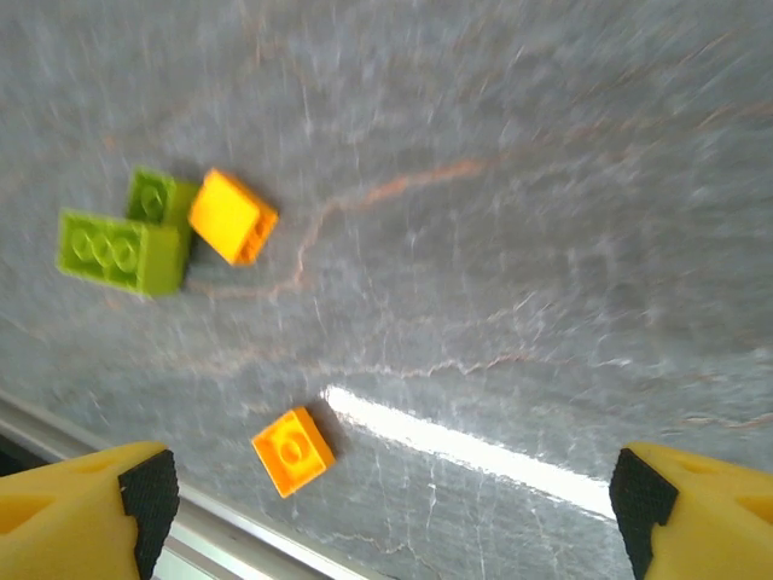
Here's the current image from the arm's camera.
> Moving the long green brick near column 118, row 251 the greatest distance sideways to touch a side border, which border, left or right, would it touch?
Right.
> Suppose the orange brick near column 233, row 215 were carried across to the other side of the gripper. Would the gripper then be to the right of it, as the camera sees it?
No.
